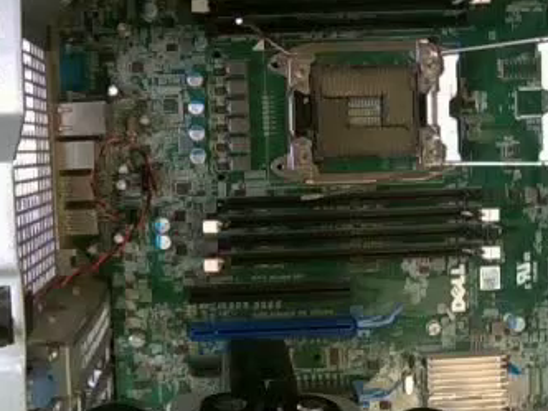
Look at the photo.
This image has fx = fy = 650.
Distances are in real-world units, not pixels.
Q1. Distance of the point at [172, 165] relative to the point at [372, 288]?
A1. 13 centimeters.

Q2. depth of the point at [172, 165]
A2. 36 centimeters.

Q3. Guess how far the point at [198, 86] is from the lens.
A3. 35 centimeters.

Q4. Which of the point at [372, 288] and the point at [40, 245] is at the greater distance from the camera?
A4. The point at [372, 288].

